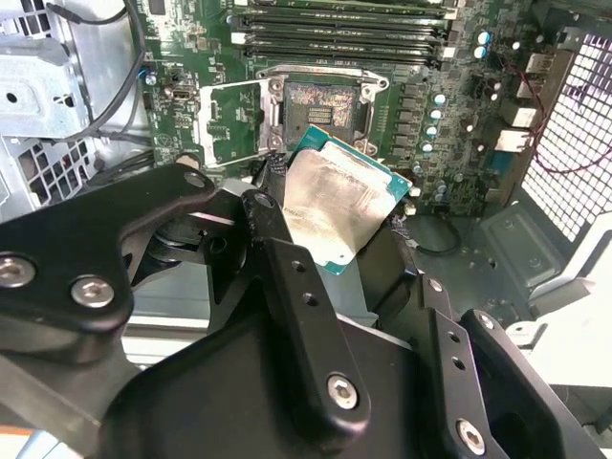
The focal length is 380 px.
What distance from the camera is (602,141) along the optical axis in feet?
0.721

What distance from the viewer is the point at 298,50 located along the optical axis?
0.279m

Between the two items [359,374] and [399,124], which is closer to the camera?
[359,374]

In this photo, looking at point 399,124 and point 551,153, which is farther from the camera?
point 399,124

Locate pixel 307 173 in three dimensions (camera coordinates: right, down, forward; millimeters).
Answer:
(1, -19, 135)

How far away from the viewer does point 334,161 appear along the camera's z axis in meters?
0.136

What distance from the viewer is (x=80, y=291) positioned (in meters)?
0.062

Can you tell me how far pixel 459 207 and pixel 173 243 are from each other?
1.028 feet

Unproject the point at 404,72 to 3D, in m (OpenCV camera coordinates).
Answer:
(0.077, -0.119, 0.288)

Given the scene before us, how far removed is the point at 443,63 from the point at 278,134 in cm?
13.5

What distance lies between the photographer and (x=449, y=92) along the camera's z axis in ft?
0.970

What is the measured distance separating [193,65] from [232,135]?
0.061 m

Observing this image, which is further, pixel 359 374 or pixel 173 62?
pixel 173 62

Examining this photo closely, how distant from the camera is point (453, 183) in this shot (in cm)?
34.3

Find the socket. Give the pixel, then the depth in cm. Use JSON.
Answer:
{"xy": [323, 107], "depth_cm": 30.3}

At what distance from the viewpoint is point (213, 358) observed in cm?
6.6

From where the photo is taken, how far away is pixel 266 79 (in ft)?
0.934

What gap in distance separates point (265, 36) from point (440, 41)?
0.125m
